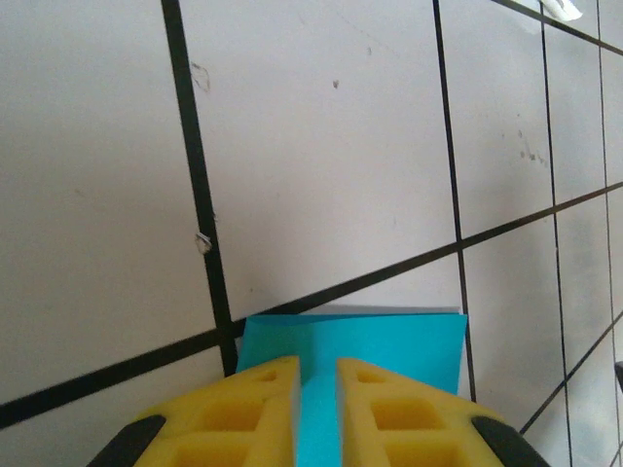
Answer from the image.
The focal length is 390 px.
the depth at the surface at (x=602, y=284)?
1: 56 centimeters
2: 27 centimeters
2
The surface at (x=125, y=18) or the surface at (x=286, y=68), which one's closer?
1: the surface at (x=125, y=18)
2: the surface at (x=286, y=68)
1
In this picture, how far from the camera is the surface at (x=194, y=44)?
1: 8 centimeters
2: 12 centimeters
1
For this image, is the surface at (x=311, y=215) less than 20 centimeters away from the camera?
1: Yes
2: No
1
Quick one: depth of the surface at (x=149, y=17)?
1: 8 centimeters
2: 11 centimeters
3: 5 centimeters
1
